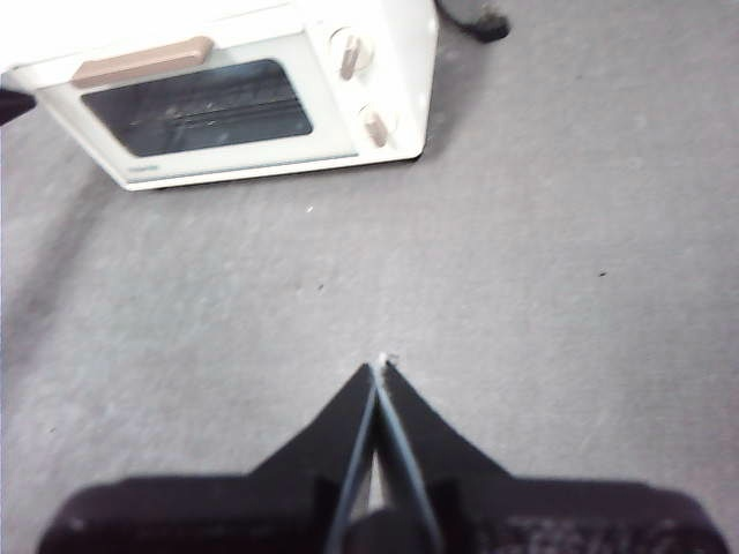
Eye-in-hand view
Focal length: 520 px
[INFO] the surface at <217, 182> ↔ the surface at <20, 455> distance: 34 cm
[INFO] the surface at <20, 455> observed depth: 48 cm
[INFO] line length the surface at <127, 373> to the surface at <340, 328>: 21 cm
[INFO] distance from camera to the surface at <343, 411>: 10 cm
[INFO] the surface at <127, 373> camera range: 50 cm
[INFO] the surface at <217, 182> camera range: 62 cm
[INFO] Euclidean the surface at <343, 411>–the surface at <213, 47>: 41 cm
